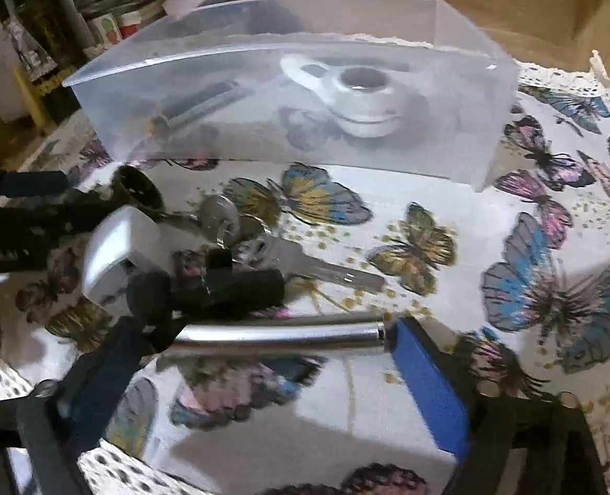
How far off is pixel column 313, row 282 from pixel column 316, row 174? (in metres) A rough figure will do.
Answer:
0.07 meters
Find the metal tube. Give the pixel, then the depth in metres.
Answer:
column 281, row 335, 0.11 meters
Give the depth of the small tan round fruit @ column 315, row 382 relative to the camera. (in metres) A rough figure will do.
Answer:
I can't answer that: there isn't a small tan round fruit in the photo.
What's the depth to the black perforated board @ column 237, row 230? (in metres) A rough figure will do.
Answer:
I can't see the black perforated board here.
